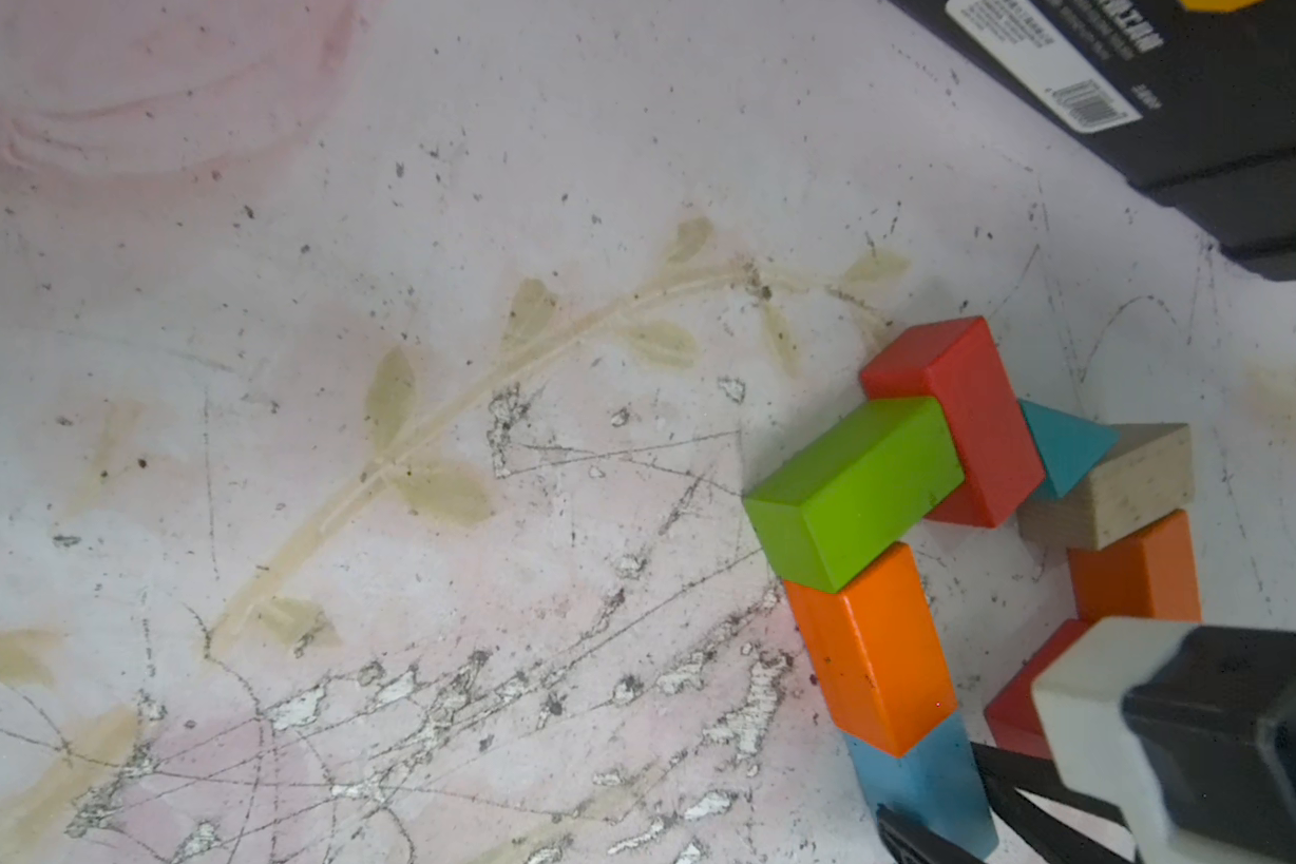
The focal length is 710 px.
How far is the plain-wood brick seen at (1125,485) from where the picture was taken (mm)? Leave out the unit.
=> 259
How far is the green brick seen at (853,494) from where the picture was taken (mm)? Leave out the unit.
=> 211
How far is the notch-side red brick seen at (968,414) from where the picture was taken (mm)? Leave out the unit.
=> 225
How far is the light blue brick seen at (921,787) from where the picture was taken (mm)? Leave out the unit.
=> 234
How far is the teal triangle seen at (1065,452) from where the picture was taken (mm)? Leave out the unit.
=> 244
